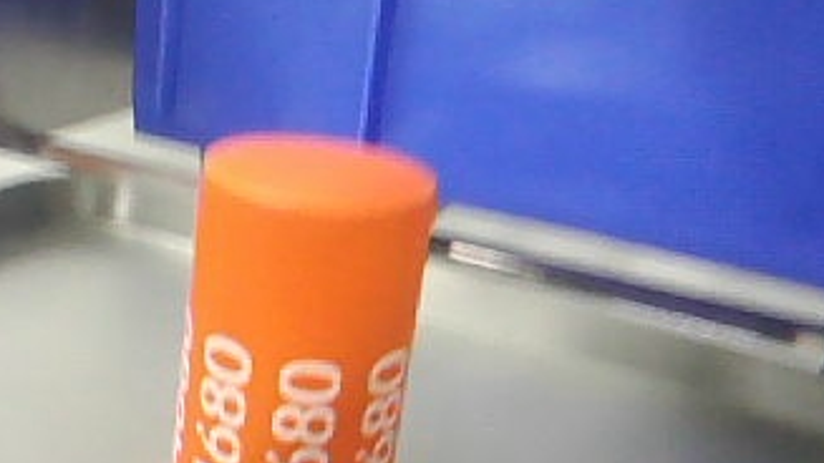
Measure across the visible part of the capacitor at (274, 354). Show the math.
Physical size ≈ 4.6 cm
Edge pixels: (186, 340), (407, 376)
Apparent size = √((407 − 186)² + (376 − 340)²) = 224 px
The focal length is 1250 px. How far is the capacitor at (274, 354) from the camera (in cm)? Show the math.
Depth = focal length × physical size ÷ apparent size = 1250 × 4.6 ÷ 224 = 25.7 cm
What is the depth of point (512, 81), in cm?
50.2
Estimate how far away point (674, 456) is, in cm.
34.1
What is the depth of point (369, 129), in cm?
53.0
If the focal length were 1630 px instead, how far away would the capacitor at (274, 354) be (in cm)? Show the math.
Depth = focal length × physical size ÷ apparent size = 1630 × 4.6 ÷ 224 = 33.5 cm
